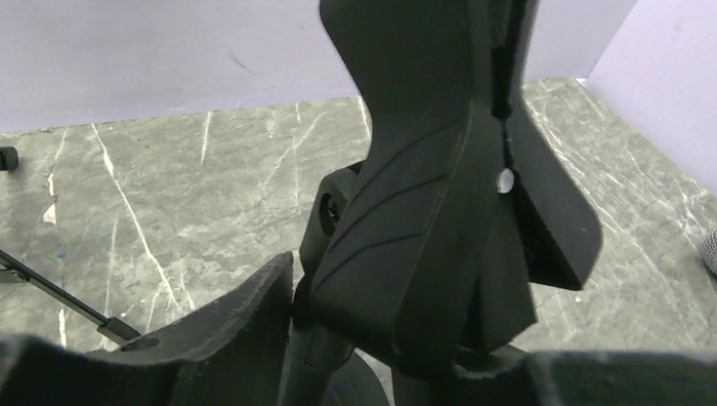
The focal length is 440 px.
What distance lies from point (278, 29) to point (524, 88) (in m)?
0.32

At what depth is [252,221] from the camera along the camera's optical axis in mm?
321

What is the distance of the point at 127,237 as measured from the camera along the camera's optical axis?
0.954 ft

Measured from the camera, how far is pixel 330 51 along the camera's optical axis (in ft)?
1.35

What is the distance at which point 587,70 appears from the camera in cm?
61.0

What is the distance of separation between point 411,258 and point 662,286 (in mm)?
390

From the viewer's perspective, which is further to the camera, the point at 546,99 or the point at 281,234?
the point at 546,99

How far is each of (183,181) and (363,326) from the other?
0.961 feet

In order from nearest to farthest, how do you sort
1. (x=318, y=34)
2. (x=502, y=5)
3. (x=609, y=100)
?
(x=502, y=5), (x=318, y=34), (x=609, y=100)

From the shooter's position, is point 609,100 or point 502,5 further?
point 609,100

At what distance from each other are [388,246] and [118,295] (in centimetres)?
24.4

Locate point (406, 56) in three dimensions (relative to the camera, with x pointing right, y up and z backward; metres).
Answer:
(0.009, 0.028, -0.085)

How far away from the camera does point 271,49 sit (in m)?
0.39

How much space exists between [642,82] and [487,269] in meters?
0.61

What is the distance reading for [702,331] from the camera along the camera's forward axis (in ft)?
1.12

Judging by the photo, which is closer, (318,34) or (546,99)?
(318,34)

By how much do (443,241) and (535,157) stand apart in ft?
0.08

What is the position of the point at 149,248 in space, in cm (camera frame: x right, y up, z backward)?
(-13.8, -3.0, -28.8)

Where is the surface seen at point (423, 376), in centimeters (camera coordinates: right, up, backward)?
(1.0, -2.6, -6.6)

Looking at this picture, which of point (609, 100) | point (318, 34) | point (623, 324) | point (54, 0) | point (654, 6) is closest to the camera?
point (54, 0)

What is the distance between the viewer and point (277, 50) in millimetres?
388

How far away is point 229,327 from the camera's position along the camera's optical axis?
3.34 inches

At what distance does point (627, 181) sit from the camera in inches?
18.08
